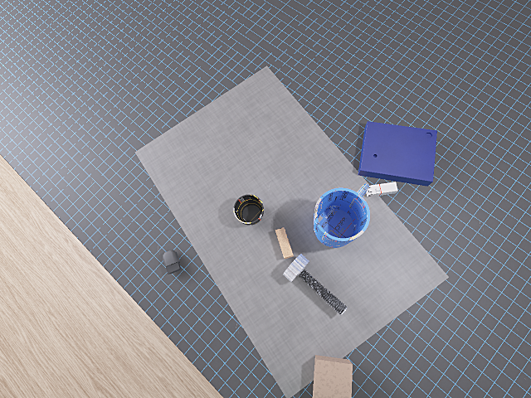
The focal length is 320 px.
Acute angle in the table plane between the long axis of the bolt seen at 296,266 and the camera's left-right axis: 43 deg
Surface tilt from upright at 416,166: 90 deg
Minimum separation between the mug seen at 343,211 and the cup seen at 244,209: 90 millimetres
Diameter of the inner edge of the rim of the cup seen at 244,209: 50 millimetres
